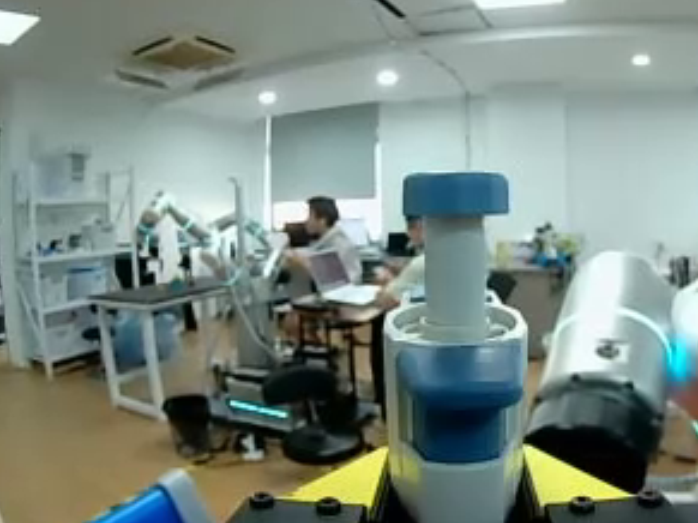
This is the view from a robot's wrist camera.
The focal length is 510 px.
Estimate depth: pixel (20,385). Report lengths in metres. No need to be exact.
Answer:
3.5
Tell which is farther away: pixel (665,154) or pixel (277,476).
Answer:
pixel (665,154)
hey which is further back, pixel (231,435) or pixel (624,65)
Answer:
pixel (624,65)
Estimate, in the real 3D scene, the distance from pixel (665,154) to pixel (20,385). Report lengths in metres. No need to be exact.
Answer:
6.4
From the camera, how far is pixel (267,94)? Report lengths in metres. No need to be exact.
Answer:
5.3
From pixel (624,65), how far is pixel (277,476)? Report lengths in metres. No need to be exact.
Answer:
4.3
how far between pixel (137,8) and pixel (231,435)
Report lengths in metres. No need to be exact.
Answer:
2.7
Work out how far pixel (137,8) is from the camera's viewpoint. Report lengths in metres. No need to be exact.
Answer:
2.9
